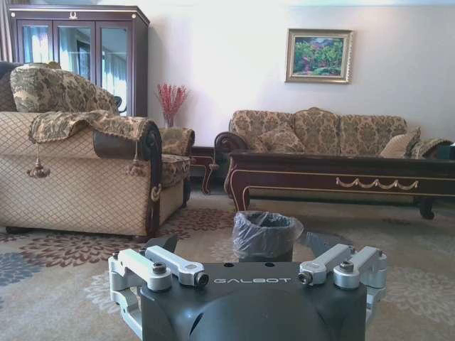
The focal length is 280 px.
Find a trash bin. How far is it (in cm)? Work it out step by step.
Position in the image: (264, 236)
Edges: (232, 235), (297, 238)
Span in pixels = sqrt((297 - 232)^2 + (238 - 235)^2) = 65 px
Actual span ≈ 24.3 cm
Distance from the camera = focal length * actual span / span in pixels = 280 * 24.3 / 65 = 104.7 cm
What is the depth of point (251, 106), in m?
3.636
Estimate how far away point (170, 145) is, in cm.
221.2
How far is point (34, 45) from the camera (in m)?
3.404
